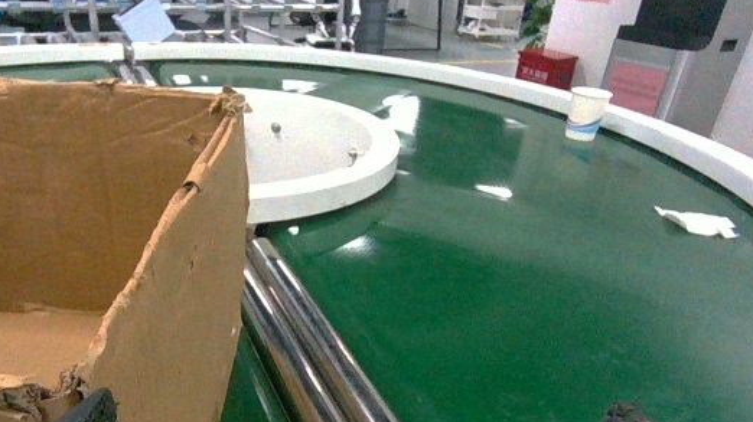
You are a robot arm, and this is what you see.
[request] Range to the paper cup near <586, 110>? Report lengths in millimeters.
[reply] approximately 1058 mm
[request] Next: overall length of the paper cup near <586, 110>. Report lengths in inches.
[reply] approximately 3.9 in
